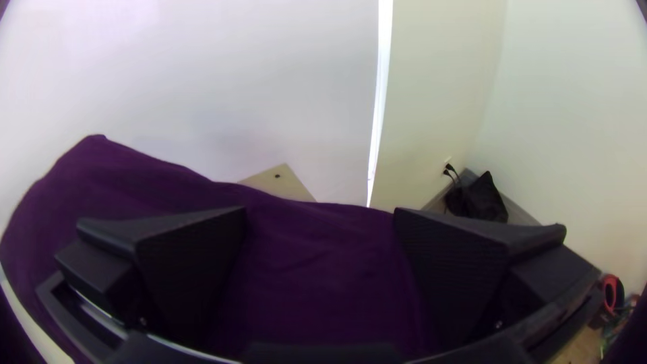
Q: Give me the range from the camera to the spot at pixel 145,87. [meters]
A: approximately 0.231 meters
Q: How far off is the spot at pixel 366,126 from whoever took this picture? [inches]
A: approximately 20.4 inches
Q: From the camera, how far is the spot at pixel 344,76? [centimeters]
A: approximately 41.5 centimeters
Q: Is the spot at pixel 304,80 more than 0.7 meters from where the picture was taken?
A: no
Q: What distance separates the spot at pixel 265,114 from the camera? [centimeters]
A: approximately 36.5 centimeters
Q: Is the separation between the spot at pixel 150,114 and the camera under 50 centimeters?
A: yes
